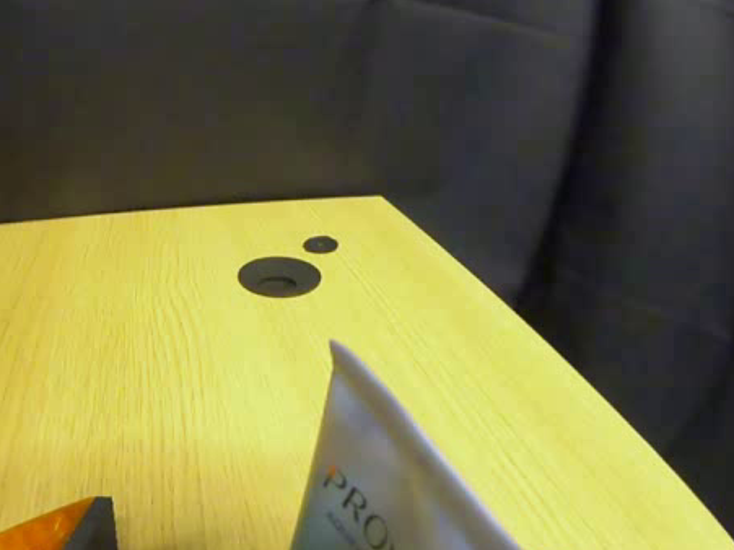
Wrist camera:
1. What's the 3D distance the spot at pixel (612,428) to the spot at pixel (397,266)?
0.198 m
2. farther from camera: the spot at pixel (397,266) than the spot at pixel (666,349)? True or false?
false
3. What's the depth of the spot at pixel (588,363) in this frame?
0.588 m
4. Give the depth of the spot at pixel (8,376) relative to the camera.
0.217 m
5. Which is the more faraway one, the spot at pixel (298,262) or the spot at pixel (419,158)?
the spot at pixel (419,158)
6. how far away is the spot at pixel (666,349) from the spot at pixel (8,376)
0.608 m
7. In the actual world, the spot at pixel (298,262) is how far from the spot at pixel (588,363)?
0.413 m
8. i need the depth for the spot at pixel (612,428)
0.249 m
